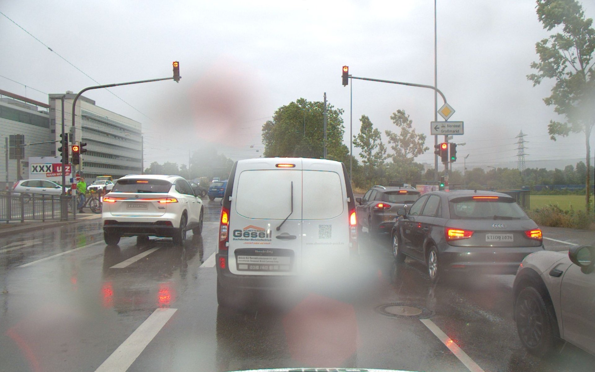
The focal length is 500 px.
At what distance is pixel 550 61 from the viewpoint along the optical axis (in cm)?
1735

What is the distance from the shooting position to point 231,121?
5.76 metres

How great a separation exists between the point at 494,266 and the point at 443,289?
782mm

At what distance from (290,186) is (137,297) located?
6877 millimetres

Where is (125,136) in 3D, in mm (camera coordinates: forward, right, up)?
(11219, -3974, 983)

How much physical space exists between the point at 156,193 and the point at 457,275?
6886 millimetres

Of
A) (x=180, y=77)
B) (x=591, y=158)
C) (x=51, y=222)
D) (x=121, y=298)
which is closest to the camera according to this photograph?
(x=121, y=298)

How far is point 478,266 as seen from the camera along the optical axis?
726cm

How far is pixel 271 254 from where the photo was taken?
573 cm

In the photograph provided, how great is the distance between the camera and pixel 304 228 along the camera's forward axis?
5.77 m

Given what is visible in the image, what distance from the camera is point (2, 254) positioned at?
581 inches

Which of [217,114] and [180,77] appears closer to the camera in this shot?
[217,114]

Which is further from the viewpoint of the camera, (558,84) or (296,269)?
(558,84)

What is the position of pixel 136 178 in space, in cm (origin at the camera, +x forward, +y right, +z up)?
(1151, -382, 10)

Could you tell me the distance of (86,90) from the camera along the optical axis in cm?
2273

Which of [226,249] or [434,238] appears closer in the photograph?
[226,249]

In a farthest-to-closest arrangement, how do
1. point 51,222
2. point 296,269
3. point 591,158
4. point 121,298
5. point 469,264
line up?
point 51,222 → point 591,158 → point 121,298 → point 469,264 → point 296,269

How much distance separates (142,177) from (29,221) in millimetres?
9438

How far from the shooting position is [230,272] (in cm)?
571

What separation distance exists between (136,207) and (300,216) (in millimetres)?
6558

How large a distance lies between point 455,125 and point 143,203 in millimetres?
16298

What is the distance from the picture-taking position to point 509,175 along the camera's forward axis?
73.6 ft

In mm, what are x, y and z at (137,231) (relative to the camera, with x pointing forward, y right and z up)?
(11020, -3623, -1022)
